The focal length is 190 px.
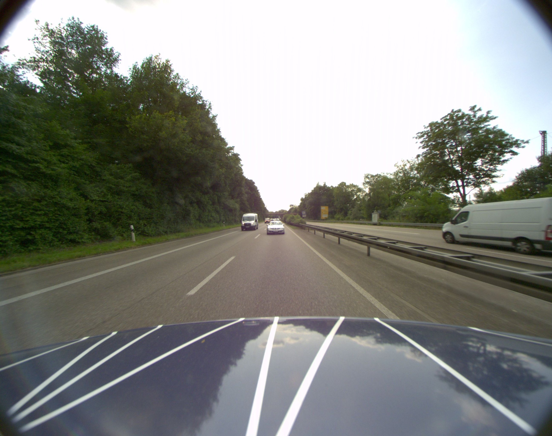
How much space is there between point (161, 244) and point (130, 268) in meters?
7.50

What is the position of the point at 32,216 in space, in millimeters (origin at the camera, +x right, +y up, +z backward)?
(-11163, 167, -8859)

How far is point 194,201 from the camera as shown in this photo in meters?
27.9

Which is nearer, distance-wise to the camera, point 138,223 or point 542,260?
point 542,260

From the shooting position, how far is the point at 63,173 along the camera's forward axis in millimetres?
10285

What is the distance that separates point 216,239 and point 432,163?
2364cm

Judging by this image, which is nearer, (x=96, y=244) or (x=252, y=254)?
(x=252, y=254)

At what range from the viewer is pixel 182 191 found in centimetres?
2688

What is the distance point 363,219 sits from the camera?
4719cm

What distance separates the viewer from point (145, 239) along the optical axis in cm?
1483

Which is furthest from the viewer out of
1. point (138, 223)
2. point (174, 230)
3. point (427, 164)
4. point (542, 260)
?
point (427, 164)

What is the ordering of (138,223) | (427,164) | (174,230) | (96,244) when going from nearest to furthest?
(96,244) < (138,223) < (174,230) < (427,164)

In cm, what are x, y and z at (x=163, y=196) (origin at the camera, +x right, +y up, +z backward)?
(-1249, 258, -2132)

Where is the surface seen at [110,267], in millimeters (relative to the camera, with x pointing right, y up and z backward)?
(-6442, -1812, -7481)

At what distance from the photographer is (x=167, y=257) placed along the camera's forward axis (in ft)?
29.9

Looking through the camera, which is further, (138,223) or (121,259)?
(138,223)

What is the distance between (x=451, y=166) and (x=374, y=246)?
85.7ft

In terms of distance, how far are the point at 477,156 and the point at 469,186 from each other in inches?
145

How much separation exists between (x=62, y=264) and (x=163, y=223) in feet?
39.1

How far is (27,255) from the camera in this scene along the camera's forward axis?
844 cm

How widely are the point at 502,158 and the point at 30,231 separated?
38.0 m

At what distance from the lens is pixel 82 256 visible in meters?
8.78

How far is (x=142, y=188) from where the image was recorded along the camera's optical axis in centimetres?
1632
